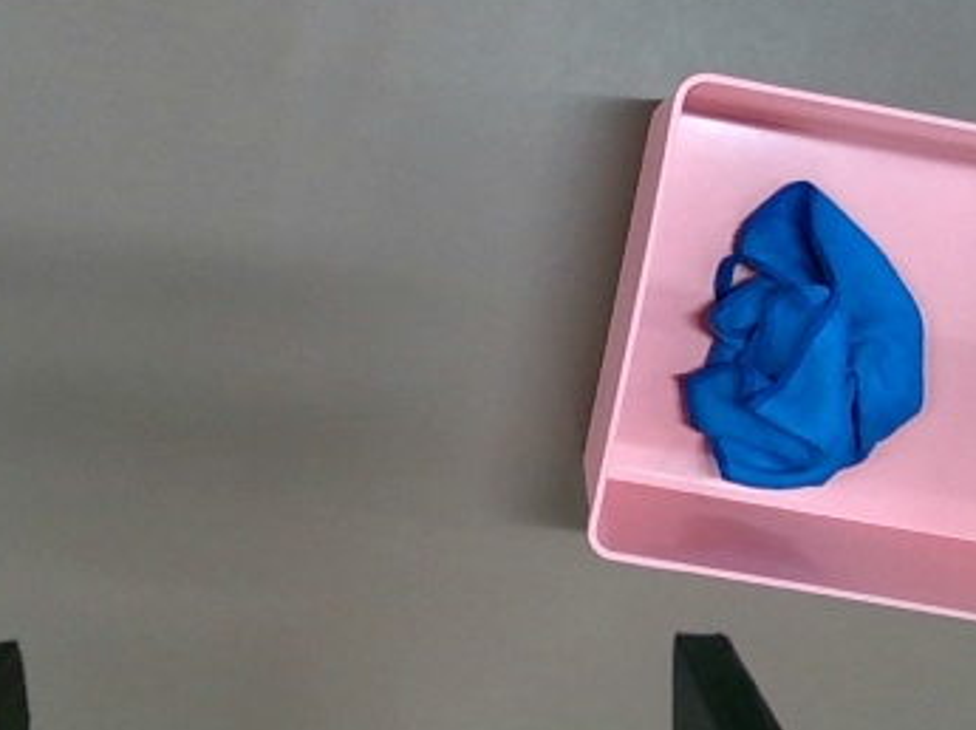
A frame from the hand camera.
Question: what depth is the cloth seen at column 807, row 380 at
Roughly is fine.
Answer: 23 inches.

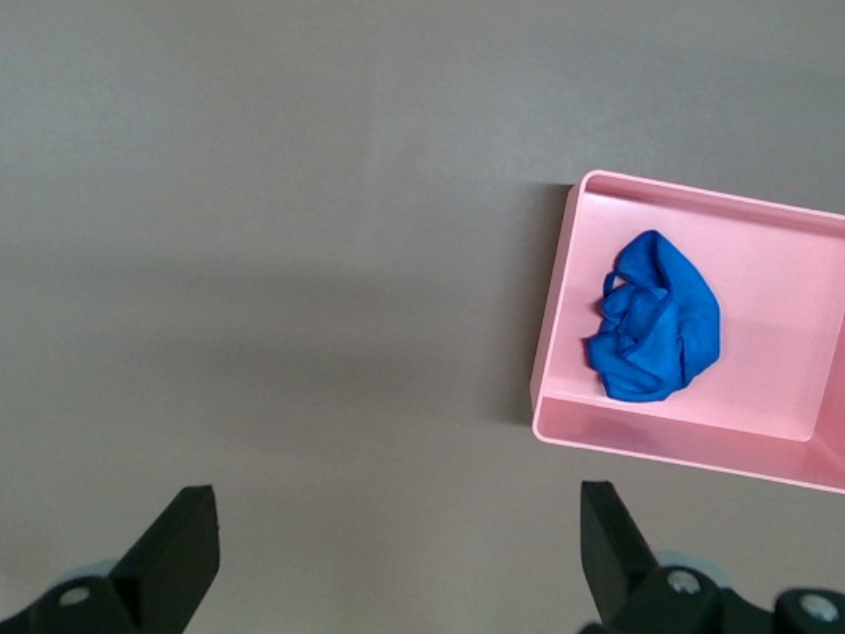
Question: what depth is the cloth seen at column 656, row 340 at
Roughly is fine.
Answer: 23 inches.

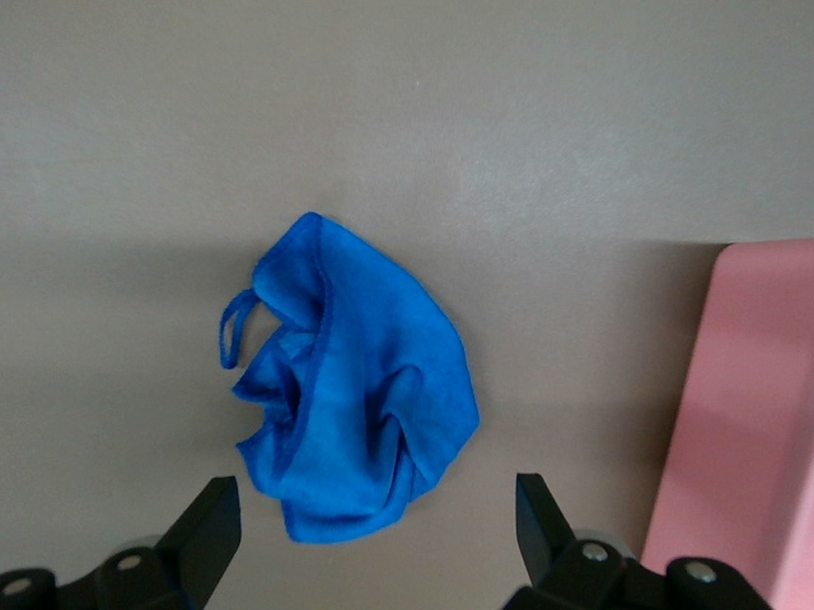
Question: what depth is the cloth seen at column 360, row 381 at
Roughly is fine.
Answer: 10 inches.

